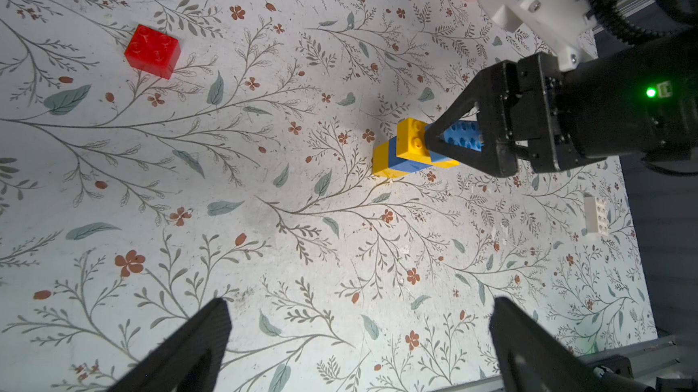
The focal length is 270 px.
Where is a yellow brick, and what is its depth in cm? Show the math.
Pixel: (381, 171)
Endpoints: (374, 148), (392, 178)
Span in pixels = √((392 − 374)² + (178 − 148)²) = 35 px
True span ≈ 4.0 cm
Depth = focal length × true span ÷ span in pixels = 270 × 4.0 ÷ 35 = 30.9 cm
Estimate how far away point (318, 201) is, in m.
0.297
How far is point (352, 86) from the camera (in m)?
0.349
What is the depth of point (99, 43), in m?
0.242
